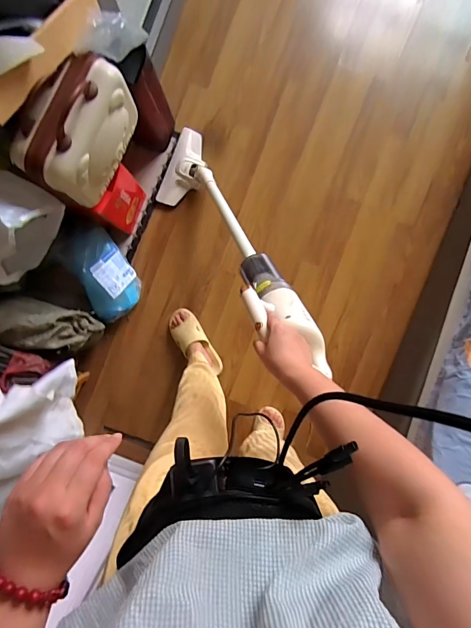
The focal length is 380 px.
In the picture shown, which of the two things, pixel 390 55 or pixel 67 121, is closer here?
pixel 67 121

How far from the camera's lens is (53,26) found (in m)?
0.76

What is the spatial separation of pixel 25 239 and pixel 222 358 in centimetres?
69.7

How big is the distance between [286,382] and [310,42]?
129.8 cm

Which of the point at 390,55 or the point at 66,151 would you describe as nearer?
the point at 66,151

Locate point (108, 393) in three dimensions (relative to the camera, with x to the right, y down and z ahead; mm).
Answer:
(-445, 277, 1345)

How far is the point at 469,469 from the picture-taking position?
88.8 cm

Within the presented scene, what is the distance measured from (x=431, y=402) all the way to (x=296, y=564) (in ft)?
2.64

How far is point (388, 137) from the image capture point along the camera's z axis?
4.308ft

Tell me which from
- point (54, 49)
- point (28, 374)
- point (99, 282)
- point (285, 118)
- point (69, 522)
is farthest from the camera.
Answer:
point (285, 118)

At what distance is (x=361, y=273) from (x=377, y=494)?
3.457 ft

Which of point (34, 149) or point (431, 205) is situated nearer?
point (34, 149)

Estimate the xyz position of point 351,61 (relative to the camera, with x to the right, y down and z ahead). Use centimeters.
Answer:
(40.3, -87.8, 133.8)

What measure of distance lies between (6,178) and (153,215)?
1.563ft

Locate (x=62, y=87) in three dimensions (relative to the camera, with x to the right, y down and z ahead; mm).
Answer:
(-362, -475, 805)

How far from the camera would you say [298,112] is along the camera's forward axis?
1.31 metres

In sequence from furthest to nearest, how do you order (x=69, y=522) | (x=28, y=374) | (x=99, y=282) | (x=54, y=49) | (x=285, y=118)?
(x=285, y=118)
(x=99, y=282)
(x=28, y=374)
(x=54, y=49)
(x=69, y=522)

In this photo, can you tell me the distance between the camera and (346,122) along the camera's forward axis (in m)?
1.31

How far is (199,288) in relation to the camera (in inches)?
52.99

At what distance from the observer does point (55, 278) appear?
47.84 inches

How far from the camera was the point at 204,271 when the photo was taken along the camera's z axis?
134.0 cm

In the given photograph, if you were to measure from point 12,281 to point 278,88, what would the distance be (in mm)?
1045

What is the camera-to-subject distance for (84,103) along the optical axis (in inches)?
32.31
